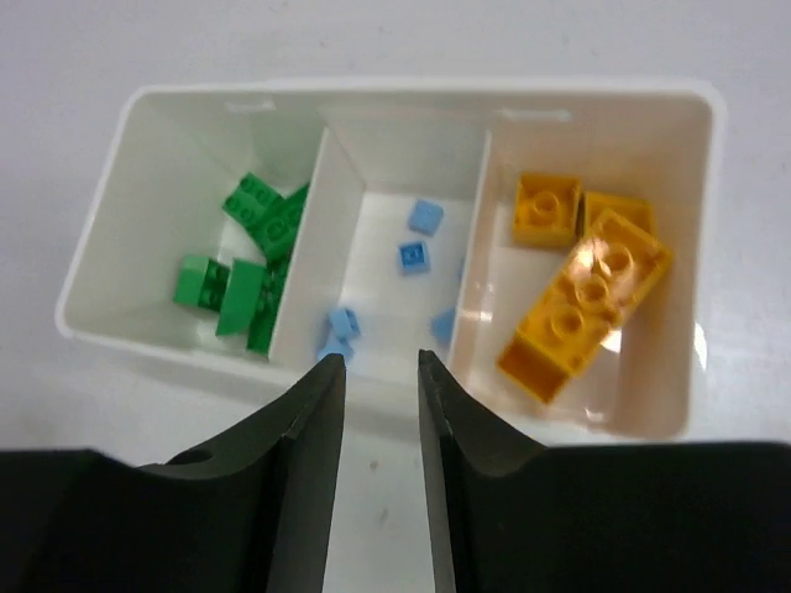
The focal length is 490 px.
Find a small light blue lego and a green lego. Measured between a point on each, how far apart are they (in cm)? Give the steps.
Small light blue lego: pixel (427, 215), depth ≈ 28.6 cm
Green lego: pixel (202, 283), depth ≈ 29.6 cm
Gap in the image plane ≈ 14.1 cm
Depth gap = 29.6 - 28.6 = 1.0 cm
Total distance = √(gap in the image plane² + depth gap²) = √(14.1² + 1.0²) = 14.1 cm
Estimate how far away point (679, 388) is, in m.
0.17
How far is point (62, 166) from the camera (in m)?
0.41
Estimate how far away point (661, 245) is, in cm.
19.3
